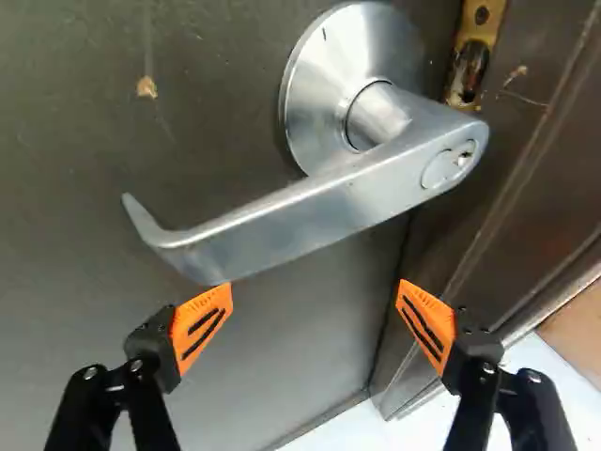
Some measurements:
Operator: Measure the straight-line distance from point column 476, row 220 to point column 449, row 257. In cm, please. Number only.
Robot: 4.6
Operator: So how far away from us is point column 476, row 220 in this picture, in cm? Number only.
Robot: 14.8
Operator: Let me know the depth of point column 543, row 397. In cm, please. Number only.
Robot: 8.8
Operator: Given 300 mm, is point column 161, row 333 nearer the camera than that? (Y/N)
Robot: Y
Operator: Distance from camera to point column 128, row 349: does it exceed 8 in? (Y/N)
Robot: N
